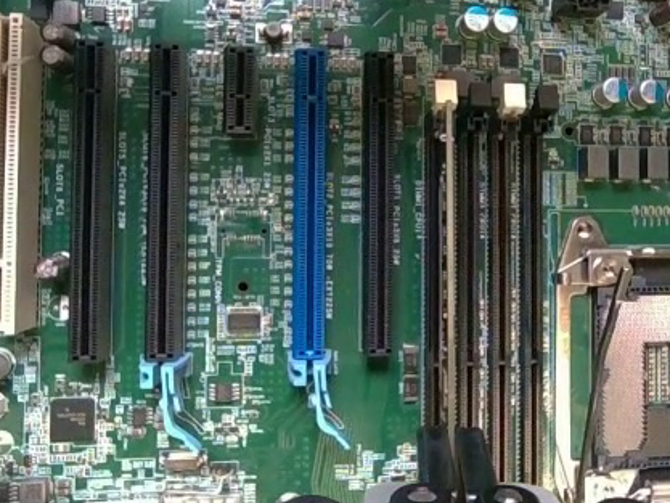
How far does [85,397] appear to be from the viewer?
0.630ft

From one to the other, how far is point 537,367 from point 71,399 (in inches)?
5.45

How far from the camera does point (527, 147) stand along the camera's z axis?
19.1 centimetres

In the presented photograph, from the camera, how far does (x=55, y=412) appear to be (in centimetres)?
19.1

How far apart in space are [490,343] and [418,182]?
0.180ft

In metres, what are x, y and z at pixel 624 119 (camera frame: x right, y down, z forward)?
(0.095, -0.043, 0.196)

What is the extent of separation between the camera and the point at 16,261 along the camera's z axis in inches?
6.99

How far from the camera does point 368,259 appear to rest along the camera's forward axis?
192mm

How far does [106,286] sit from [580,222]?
145mm

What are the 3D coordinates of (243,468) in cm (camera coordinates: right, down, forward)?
(-2.6, 6.4, 19.5)

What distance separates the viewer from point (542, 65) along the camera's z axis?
19.5cm

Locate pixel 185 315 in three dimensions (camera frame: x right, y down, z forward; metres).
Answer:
(-0.043, 0.019, 0.193)

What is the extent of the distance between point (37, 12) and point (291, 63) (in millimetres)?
74

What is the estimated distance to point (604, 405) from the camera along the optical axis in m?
0.198

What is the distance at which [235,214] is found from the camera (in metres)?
0.193

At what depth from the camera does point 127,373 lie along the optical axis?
0.193 metres

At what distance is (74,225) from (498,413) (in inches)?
5.39

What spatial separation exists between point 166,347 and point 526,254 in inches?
4.35
